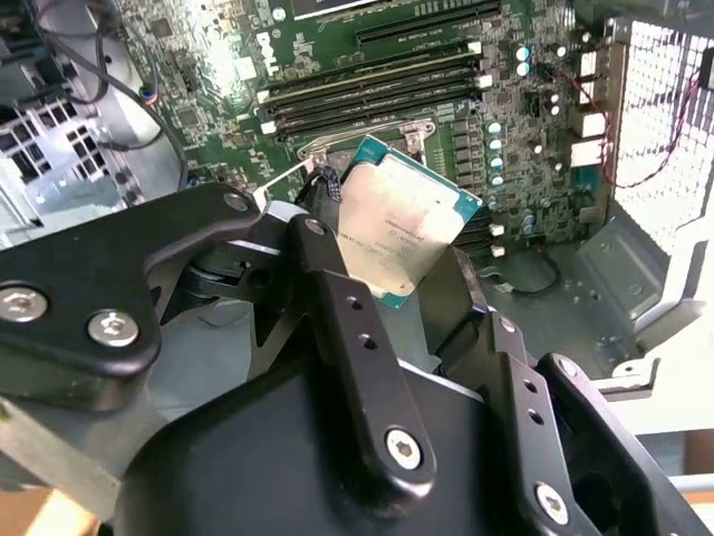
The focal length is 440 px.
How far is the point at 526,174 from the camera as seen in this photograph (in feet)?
1.101

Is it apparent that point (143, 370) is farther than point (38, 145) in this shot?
No

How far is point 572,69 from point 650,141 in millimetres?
76

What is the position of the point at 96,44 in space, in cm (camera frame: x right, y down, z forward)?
(-17.2, -14.6, 29.0)

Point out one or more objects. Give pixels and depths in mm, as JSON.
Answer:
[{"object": "cpu", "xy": [407, 223], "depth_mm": 153}]

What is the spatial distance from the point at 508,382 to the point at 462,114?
10.13 inches

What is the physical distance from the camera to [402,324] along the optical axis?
13.26 inches

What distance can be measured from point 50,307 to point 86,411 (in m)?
0.016

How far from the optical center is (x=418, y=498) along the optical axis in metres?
0.060

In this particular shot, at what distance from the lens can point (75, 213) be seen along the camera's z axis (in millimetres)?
278

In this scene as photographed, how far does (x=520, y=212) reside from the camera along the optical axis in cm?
35.3

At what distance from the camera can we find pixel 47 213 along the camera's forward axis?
0.919 feet

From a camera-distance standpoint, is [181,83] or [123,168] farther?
[123,168]

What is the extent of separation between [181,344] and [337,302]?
1.080 ft

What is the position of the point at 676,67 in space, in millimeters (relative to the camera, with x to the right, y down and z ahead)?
(153, -94, 208)

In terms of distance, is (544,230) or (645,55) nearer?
(645,55)

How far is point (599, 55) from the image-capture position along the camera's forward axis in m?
0.272

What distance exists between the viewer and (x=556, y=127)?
0.313 meters
